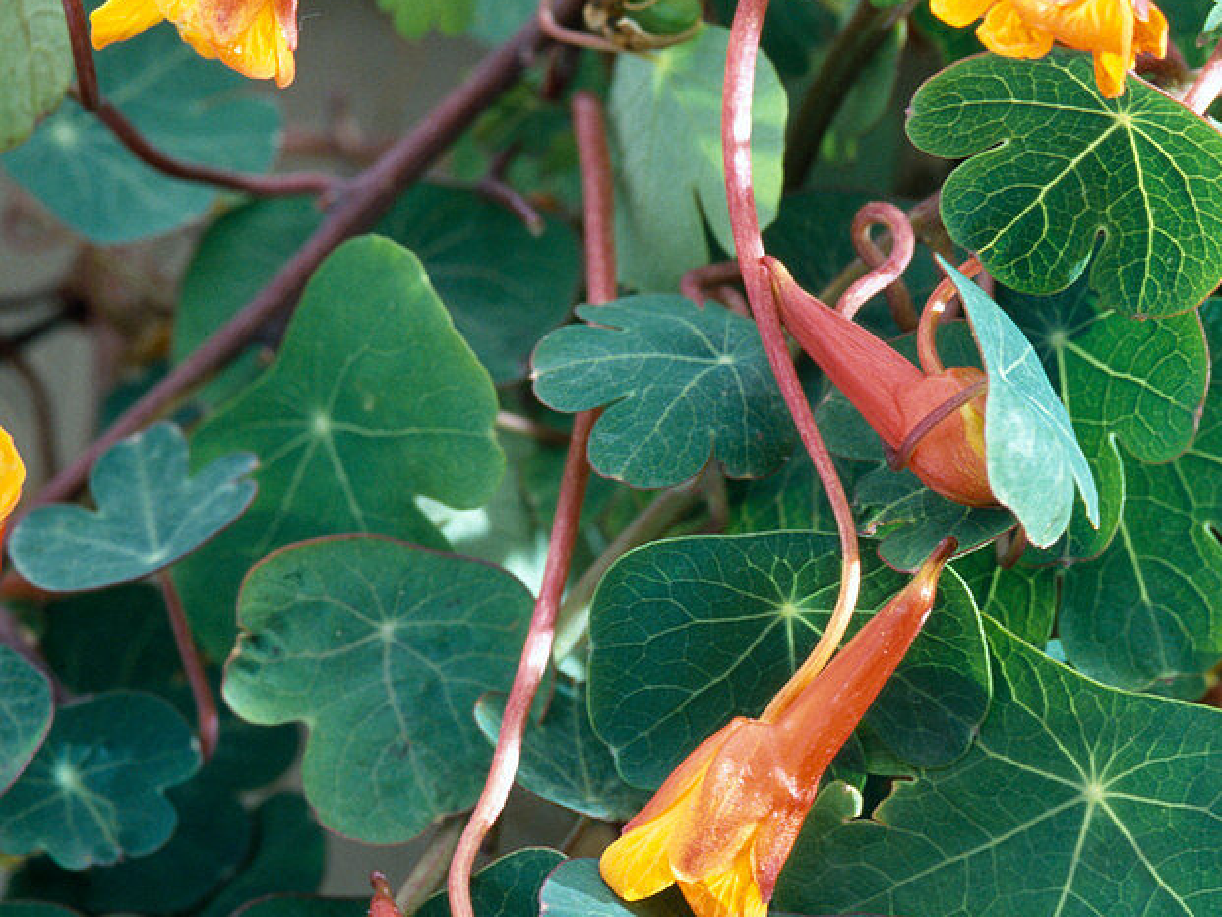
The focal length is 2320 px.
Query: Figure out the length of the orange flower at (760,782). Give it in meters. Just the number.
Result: 0.034
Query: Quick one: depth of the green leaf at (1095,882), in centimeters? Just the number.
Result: 19.4
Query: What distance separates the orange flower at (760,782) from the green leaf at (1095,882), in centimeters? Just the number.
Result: 4.0
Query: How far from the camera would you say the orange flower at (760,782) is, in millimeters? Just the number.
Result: 168
